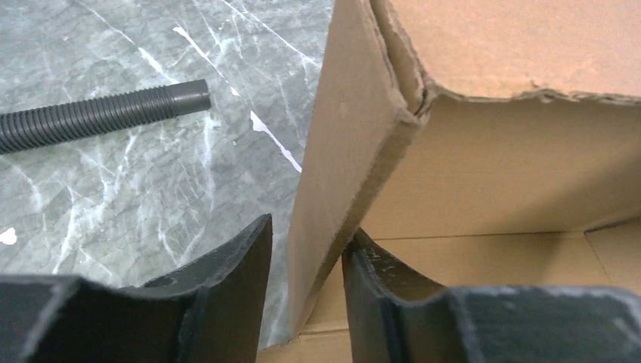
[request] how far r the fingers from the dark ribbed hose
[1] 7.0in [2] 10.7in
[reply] [1] 7.0in
